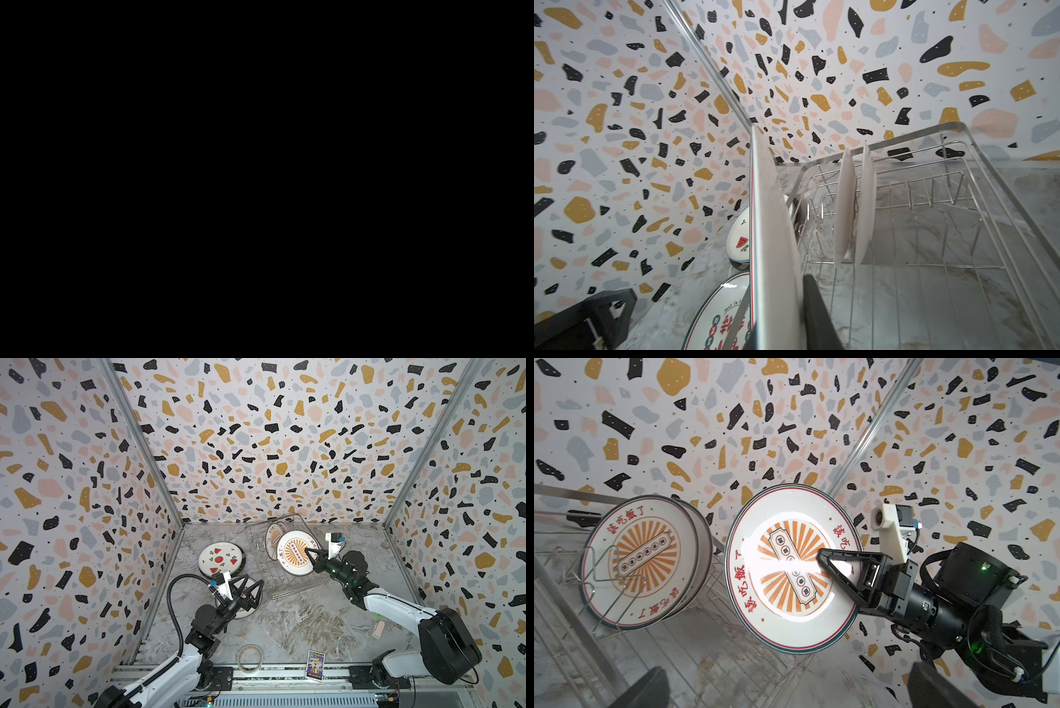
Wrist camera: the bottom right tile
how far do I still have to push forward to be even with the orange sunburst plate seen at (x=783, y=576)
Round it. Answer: It's 18 centimetres.
